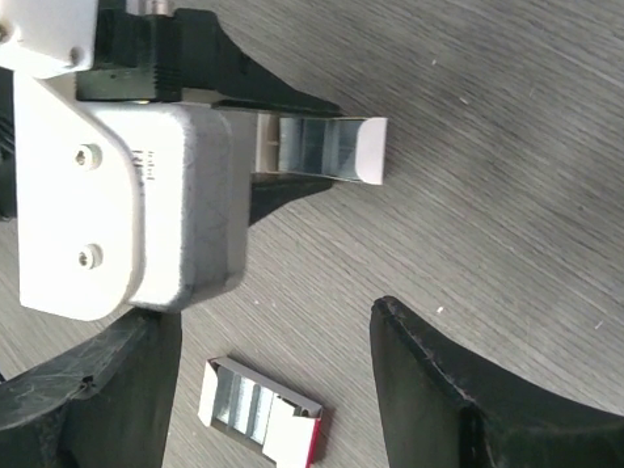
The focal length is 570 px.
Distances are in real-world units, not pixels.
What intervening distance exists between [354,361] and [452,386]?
0.653 ft

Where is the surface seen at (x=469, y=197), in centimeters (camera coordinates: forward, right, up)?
(24.4, 6.7, 1.6)

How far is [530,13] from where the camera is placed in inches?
8.85

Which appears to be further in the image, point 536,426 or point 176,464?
point 176,464

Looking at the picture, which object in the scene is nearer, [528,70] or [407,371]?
[407,371]

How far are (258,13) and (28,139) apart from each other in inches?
7.97

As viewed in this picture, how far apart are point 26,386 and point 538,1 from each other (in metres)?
0.222

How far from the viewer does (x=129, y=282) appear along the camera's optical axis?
109 millimetres

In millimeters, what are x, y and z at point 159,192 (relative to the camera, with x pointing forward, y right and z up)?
(106, -29, 8)

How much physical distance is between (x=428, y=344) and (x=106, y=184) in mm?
68

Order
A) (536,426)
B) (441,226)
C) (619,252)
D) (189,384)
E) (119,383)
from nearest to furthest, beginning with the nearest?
(536,426) → (119,383) → (619,252) → (441,226) → (189,384)

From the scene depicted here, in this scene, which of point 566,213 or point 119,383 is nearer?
point 119,383

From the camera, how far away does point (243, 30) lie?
296 millimetres

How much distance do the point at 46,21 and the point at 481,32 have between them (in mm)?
186

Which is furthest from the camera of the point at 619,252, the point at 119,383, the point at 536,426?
the point at 619,252

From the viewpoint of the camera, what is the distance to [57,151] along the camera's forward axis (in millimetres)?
112

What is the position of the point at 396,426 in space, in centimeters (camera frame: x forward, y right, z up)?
(11.7, 1.7, -4.0)

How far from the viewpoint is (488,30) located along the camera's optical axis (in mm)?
234

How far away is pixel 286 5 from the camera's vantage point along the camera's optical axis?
11.08 inches

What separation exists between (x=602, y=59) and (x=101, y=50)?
18.5 centimetres

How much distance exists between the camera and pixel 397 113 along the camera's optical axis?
257 millimetres

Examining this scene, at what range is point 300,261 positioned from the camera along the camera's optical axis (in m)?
0.292

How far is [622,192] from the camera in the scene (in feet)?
0.704
